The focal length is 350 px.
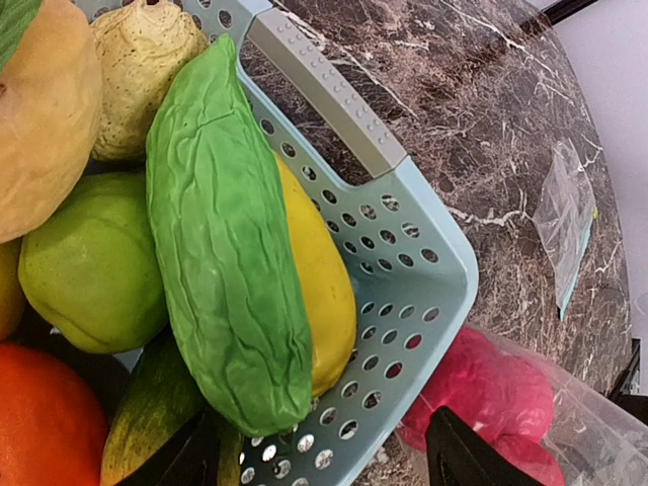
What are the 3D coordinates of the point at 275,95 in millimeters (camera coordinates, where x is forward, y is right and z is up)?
(202, -24, 93)

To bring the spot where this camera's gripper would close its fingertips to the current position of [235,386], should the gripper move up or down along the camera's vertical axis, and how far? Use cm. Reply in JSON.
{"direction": "up", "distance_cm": 1.7}

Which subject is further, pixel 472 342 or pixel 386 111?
pixel 386 111

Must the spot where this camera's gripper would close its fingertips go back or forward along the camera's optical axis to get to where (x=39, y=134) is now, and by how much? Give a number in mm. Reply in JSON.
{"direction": "back", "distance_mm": 35}

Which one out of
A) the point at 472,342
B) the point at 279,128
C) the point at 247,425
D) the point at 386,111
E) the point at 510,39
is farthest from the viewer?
the point at 510,39

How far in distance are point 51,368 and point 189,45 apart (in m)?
0.131

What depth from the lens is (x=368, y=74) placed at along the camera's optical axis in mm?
238

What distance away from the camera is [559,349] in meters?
0.313

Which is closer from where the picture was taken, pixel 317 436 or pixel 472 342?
pixel 317 436

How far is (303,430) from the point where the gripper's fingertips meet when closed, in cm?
4.8

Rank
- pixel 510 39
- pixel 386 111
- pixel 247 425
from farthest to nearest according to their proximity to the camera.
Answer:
pixel 510 39, pixel 386 111, pixel 247 425

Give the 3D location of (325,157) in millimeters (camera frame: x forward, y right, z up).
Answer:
(211, 6, 54)

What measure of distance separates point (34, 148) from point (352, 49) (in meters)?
0.237

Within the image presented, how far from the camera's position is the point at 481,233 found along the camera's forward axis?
0.267 metres

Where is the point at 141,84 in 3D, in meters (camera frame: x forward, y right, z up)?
(0.100, -0.060, 0.055)

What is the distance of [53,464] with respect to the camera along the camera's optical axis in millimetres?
76

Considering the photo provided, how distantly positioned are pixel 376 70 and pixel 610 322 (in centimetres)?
51.4

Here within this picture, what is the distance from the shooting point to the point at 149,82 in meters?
0.102

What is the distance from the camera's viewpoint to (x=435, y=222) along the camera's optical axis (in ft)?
0.430

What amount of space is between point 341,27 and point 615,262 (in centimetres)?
56.0

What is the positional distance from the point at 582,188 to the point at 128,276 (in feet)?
1.593

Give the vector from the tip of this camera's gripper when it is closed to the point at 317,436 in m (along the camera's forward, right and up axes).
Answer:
(0.033, -0.002, -0.023)

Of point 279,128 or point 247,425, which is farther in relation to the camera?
point 279,128

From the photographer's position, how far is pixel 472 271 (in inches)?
5.42

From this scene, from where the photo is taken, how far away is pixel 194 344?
0.085m

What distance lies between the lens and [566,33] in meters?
0.519

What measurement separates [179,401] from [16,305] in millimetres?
81
